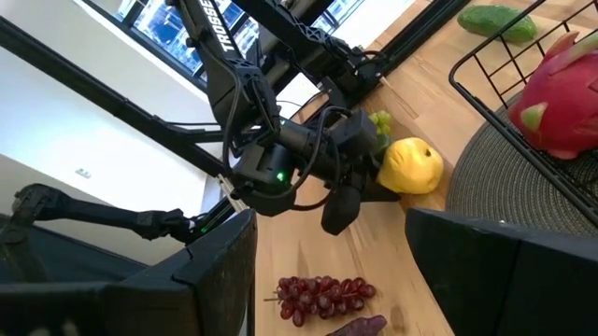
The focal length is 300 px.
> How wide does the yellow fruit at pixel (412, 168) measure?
Approximately 3.0 inches.
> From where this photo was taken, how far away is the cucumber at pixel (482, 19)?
Depth: 18.5 inches.
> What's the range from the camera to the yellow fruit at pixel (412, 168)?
14.6 inches or so.
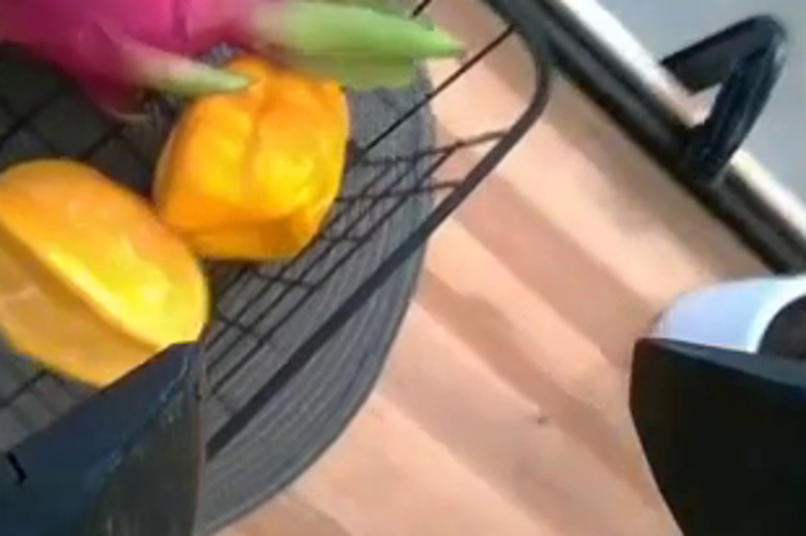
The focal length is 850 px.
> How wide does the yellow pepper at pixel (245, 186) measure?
Approximately 2.7 inches.
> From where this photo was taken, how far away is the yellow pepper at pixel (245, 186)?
Depth: 12.9 inches.
